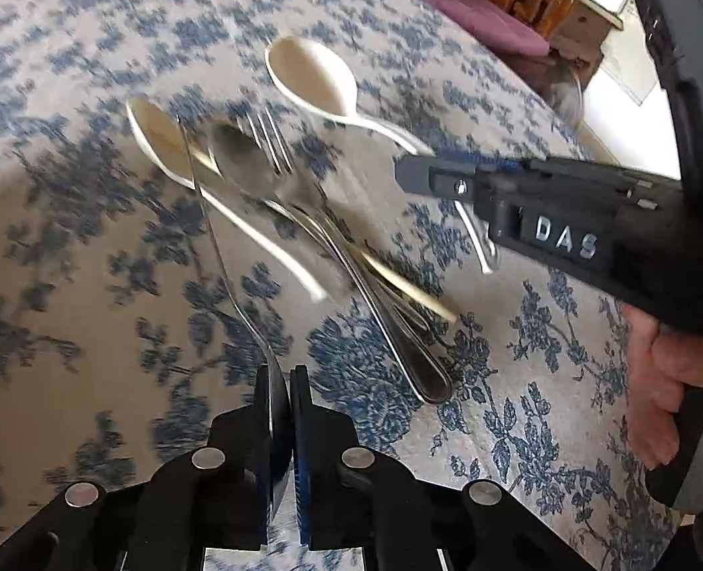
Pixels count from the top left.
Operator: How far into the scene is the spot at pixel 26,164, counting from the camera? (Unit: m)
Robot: Looks like 0.169 meters.
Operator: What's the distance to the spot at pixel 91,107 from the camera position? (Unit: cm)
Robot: Its depth is about 20.3 centimeters.
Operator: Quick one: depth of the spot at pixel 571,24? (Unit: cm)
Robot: I'd say 106.7 centimeters.
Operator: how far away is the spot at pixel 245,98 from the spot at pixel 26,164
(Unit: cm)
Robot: I get 14.7 centimeters.
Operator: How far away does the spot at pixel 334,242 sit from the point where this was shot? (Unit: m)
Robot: Roughly 0.197 meters from the viewpoint.
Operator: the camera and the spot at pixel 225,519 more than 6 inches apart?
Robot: No.
